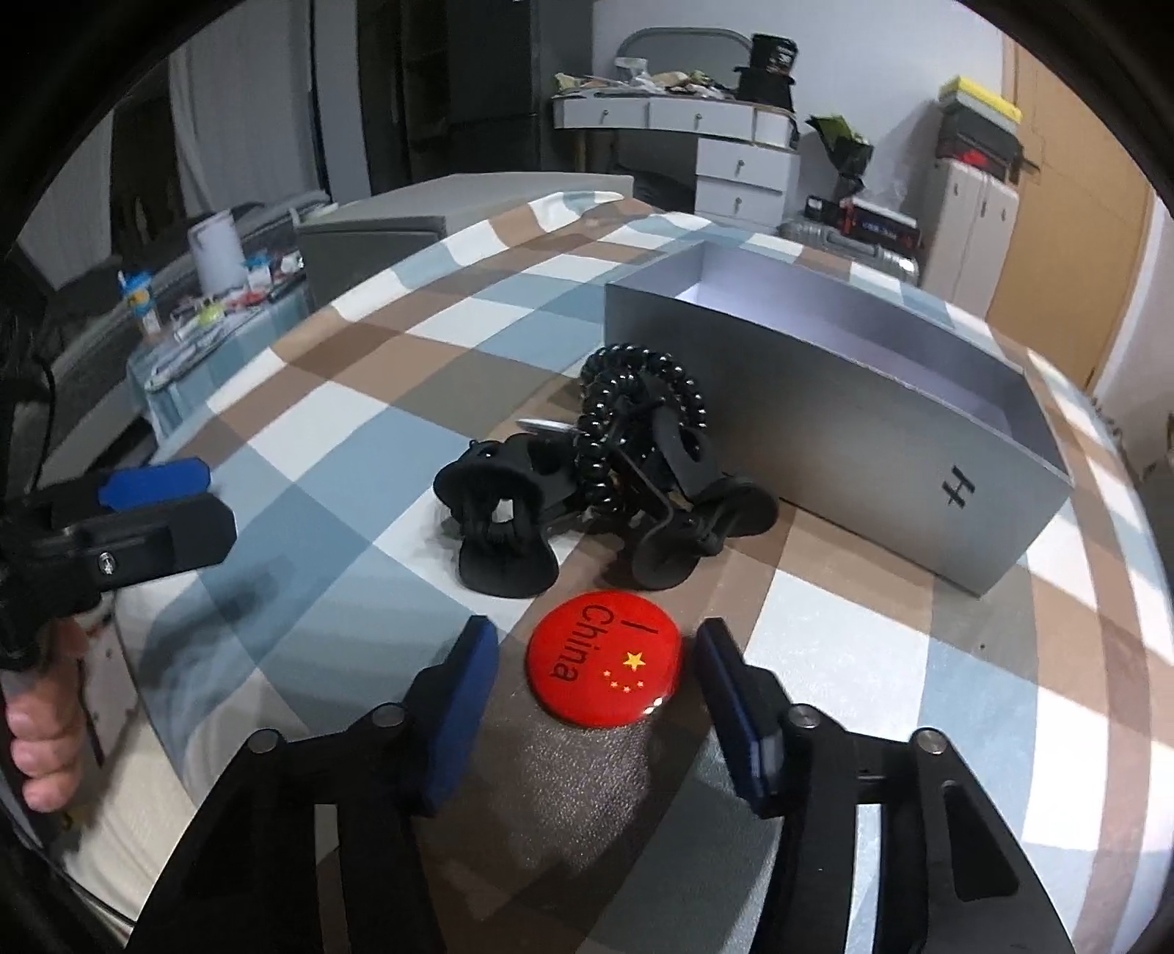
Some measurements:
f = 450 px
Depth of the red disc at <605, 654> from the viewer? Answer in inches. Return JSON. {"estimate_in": 4.6}
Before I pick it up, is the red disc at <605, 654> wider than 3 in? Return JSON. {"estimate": false}
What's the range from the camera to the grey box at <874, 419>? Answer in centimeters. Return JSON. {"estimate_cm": 12.2}
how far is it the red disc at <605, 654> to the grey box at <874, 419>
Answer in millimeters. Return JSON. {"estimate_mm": 108}
